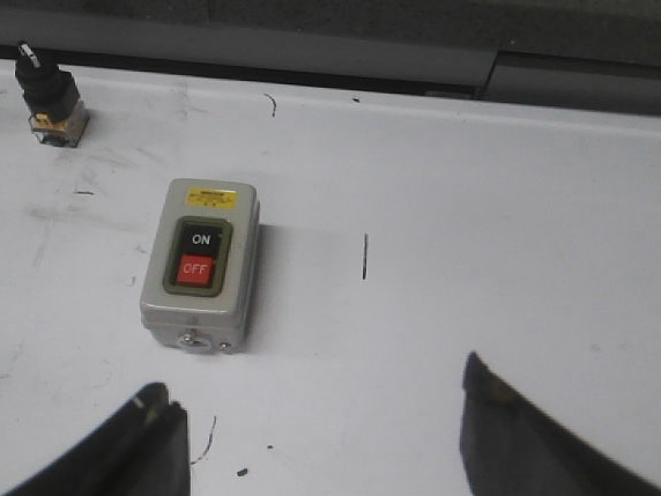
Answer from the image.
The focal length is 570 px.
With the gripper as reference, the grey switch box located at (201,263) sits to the left.
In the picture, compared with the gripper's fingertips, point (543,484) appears lower.
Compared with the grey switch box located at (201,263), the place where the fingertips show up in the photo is lower.
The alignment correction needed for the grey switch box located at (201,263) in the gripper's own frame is 6.6 cm to the left and 4.2 cm down.
